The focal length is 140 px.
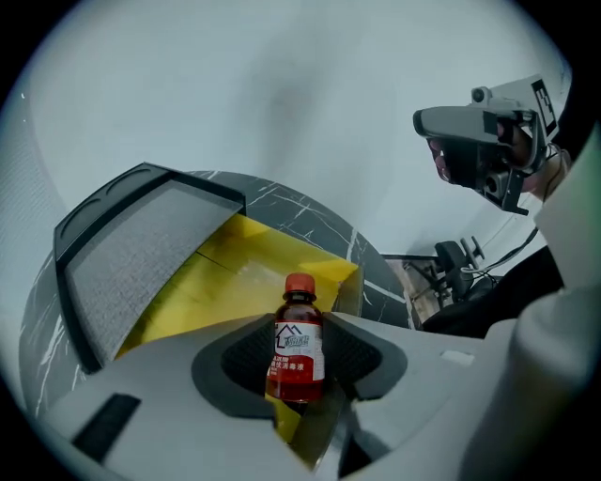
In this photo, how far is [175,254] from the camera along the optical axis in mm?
96

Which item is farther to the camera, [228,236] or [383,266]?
[383,266]

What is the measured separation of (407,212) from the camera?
2.807 feet

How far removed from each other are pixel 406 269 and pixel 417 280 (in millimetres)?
172

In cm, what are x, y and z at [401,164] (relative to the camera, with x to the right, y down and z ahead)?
(52.6, -39.9, 59.8)

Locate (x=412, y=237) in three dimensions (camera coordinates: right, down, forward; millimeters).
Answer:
(997, -34, 1073)

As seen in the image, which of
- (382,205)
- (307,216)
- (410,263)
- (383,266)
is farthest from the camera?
(410,263)

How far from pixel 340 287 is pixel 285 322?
0.10 metres

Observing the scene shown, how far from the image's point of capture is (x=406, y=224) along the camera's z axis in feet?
3.08

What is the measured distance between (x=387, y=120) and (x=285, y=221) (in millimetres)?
649

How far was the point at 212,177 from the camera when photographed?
304mm

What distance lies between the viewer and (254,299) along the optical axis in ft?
0.48

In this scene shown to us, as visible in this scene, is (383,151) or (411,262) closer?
(383,151)

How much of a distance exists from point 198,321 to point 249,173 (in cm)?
59.6

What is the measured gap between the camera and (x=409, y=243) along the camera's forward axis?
114.4 cm

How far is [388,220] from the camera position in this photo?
0.89m

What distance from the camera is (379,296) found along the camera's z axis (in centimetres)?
18.3

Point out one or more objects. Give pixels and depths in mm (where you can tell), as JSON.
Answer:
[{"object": "small bottle", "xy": [299, 349]}, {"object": "yellow box", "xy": [235, 281], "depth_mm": 153}]
